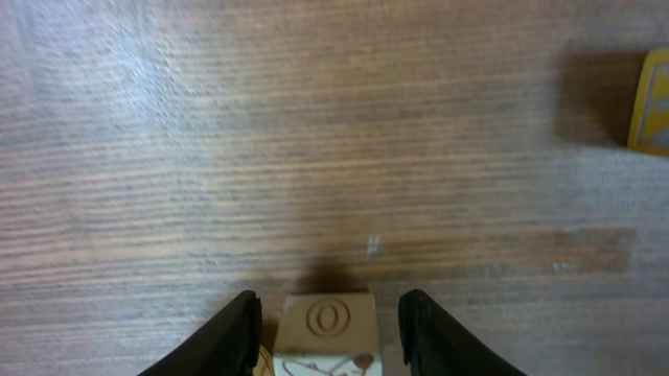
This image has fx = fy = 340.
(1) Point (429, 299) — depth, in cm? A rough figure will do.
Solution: 9cm
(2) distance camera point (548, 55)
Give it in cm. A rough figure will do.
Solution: 10cm
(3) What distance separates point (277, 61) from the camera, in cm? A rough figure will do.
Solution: 10cm
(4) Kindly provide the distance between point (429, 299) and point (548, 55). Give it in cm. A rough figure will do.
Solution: 8cm
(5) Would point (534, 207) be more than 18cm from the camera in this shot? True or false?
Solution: False
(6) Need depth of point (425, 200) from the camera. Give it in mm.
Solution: 113mm
